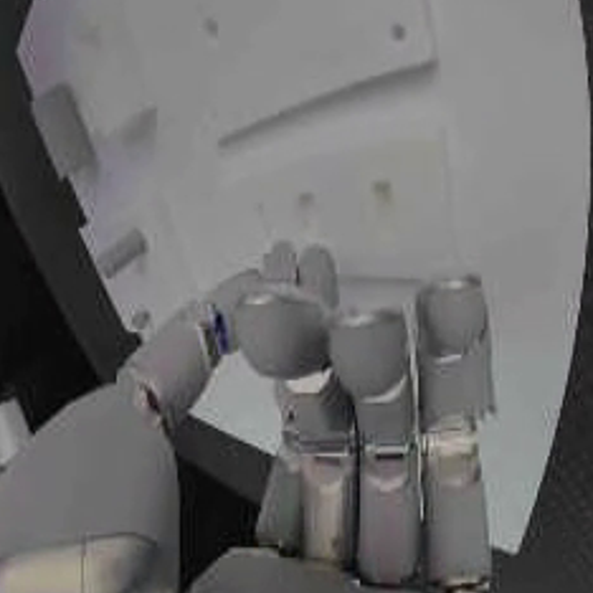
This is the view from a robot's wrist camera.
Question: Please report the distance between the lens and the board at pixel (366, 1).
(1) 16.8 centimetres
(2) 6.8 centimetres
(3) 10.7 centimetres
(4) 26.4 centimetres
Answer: 3

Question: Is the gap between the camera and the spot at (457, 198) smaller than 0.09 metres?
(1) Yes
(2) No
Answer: 2

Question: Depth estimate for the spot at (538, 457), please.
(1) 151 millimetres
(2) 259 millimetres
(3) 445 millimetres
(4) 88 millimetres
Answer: 1

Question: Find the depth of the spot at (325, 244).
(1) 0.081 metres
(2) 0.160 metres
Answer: 2

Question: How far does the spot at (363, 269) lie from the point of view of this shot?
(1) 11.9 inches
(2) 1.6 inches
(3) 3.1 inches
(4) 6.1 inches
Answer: 4

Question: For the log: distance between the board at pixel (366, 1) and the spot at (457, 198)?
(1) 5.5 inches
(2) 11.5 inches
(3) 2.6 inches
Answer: 3

